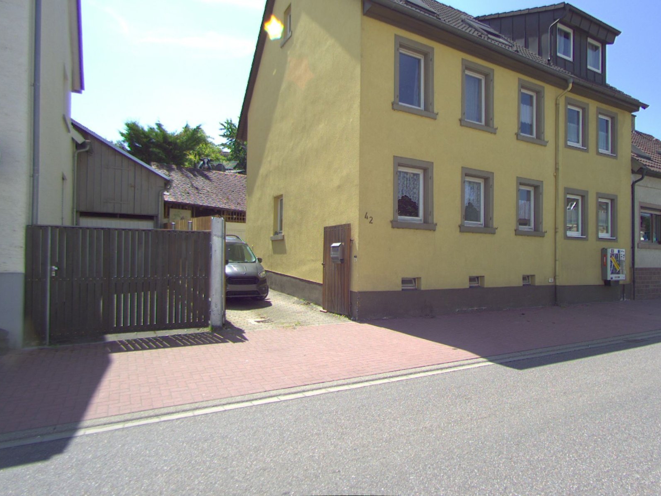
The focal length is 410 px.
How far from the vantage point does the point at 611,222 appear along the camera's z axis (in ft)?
45.0

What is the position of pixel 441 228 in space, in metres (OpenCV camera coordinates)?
(2.81, -0.48, 10.14)

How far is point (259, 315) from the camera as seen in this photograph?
9.10 meters

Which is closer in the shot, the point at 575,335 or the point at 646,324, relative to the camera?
the point at 575,335

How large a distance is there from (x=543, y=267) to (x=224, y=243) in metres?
9.52

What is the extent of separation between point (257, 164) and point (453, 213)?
7.96m

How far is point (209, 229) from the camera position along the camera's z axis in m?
7.66

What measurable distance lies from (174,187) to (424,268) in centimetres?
1337

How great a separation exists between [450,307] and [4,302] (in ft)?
28.8

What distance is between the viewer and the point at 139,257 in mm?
7120

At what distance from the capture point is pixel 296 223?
38.9 ft

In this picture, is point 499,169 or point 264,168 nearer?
point 499,169

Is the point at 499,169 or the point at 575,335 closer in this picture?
the point at 575,335

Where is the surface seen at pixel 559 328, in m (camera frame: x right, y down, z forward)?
(4.89, 1.65, 8.40)

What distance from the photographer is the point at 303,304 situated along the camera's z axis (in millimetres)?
10418

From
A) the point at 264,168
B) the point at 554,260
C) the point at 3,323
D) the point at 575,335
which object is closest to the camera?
the point at 3,323

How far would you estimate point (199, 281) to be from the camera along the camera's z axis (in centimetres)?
754

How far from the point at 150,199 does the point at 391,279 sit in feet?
32.4

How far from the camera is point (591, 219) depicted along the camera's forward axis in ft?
43.3

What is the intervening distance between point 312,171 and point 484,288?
5526mm

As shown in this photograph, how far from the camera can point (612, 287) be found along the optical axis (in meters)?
13.7

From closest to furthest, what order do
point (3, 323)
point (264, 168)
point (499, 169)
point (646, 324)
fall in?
point (3, 323), point (646, 324), point (499, 169), point (264, 168)

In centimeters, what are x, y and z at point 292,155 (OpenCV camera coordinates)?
(-111, -265, 1224)
